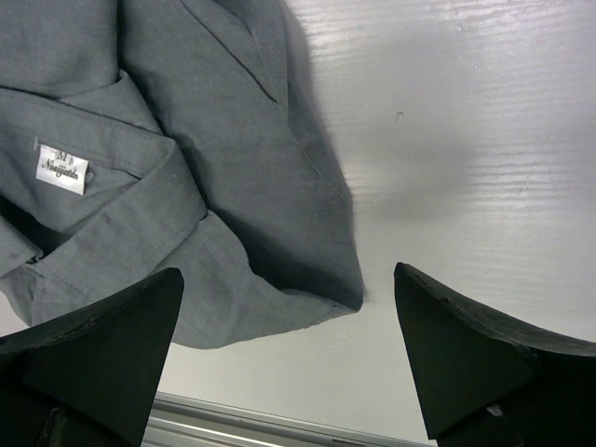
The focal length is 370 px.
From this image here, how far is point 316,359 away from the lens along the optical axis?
270 mm

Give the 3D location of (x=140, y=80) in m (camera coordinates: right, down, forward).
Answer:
(-0.089, -0.081, 0.203)

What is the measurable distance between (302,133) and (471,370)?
14.6 cm

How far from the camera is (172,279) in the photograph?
13.8cm

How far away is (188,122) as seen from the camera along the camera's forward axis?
0.698 feet

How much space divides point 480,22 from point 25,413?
7.72 inches

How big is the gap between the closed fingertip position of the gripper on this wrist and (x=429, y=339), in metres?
0.061

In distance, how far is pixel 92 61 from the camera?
18.6cm

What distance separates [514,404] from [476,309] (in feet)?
0.103

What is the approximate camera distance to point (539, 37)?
5.95 inches

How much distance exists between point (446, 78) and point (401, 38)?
1.08 inches

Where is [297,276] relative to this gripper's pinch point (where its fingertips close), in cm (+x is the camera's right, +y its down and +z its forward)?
(0.4, 1.3, 8.8)

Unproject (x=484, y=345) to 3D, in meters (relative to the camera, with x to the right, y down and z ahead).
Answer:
(0.039, 0.025, 0.076)

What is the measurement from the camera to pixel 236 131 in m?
0.211

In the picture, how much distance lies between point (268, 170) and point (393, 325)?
0.411ft

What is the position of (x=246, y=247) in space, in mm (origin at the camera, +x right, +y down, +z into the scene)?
(-34, 13, 237)

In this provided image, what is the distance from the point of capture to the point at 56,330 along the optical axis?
8.3 cm

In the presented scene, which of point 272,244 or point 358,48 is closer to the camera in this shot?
point 358,48

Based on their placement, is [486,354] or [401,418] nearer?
[486,354]

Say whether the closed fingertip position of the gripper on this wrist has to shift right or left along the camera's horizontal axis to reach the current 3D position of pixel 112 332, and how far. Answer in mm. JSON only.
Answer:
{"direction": "left", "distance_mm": 43}

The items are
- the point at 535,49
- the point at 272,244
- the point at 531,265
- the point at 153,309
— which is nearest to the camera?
the point at 153,309

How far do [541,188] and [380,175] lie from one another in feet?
0.252

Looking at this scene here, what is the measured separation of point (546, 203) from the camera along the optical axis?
0.177 metres

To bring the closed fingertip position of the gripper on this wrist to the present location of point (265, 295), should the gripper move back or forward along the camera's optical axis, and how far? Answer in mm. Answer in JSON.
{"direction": "forward", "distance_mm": 61}

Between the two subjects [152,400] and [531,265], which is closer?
[152,400]

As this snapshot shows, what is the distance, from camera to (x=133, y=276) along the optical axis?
0.762 feet

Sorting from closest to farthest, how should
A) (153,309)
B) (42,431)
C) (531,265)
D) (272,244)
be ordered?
(42,431), (153,309), (531,265), (272,244)
